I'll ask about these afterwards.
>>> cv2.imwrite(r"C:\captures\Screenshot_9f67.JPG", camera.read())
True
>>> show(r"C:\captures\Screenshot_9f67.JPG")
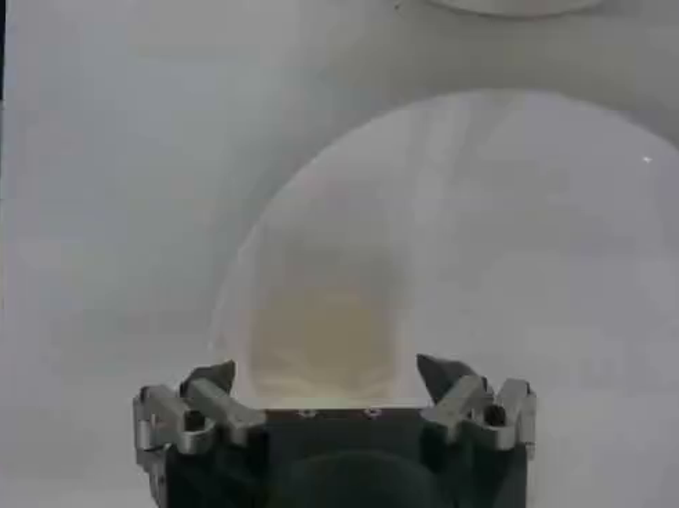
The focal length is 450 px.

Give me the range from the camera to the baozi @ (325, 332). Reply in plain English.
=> 9.9 in, roughly.
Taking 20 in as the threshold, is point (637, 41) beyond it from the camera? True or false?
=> false
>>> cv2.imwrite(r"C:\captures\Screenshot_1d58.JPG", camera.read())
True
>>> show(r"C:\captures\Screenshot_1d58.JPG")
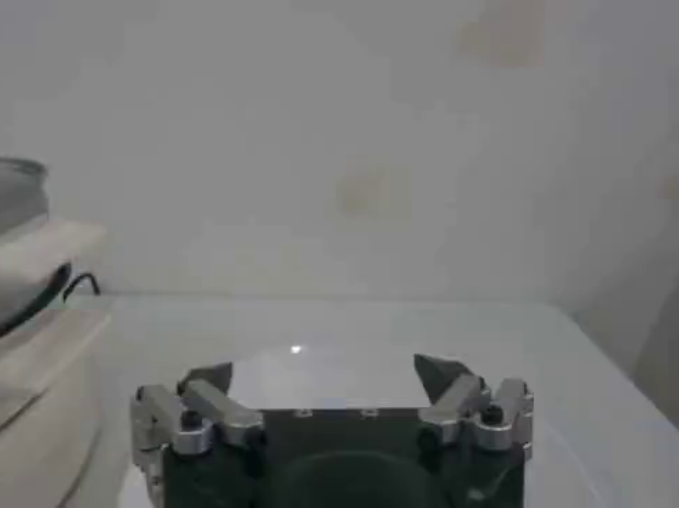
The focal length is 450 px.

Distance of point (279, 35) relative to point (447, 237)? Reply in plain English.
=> Approximately 12.2 in.
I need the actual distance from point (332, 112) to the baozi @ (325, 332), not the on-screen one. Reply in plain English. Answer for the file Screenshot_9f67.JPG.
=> Around 4.9 in.
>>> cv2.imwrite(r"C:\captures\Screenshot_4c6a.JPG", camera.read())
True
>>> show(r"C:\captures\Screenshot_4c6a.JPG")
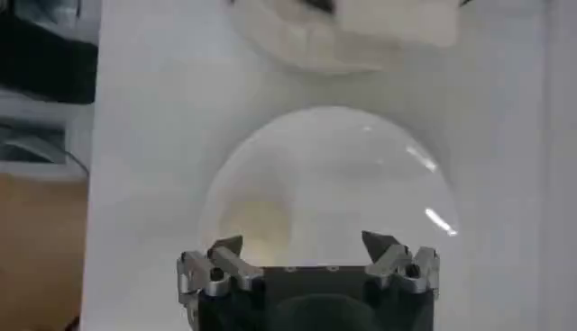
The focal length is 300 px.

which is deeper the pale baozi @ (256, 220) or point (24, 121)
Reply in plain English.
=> Point (24, 121), I'd say.
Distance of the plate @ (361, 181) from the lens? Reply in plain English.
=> Depth: 14.5 in.
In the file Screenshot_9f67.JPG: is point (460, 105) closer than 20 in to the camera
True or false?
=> true
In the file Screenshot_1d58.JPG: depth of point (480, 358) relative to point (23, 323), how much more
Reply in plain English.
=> It's 9.2 in farther away.
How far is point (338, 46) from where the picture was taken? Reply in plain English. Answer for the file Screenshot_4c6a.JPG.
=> It's 9.4 in away.
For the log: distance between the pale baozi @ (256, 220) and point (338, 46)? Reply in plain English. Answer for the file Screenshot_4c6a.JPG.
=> The distance is about 8.2 in.
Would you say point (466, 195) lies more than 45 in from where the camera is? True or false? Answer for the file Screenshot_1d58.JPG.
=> false
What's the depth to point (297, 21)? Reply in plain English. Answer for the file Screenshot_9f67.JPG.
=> Maybe 10.0 in.
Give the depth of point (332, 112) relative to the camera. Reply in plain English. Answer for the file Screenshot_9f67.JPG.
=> Somewhere near 10.1 in.
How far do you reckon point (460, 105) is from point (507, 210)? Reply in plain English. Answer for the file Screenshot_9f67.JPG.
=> About 2.5 in apart.
